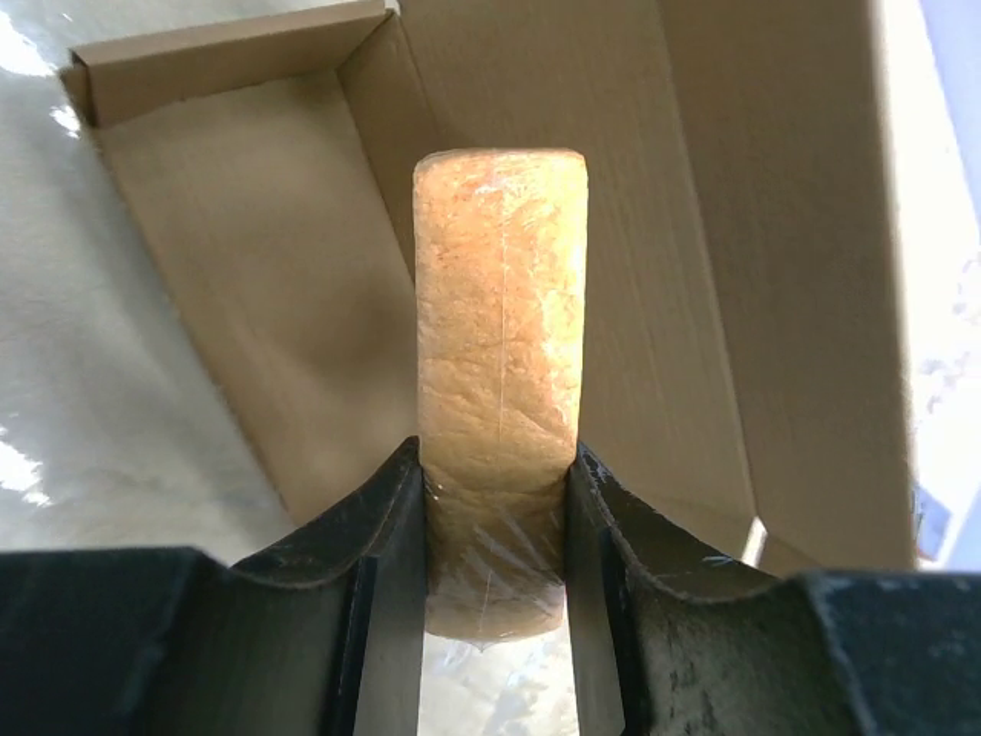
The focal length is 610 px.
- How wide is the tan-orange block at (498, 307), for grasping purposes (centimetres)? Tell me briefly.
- Around 3.3 centimeters across.
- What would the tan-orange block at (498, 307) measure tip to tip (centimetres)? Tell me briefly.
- Approximately 10.3 centimeters.
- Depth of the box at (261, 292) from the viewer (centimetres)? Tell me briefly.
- Estimated at 22.5 centimeters.
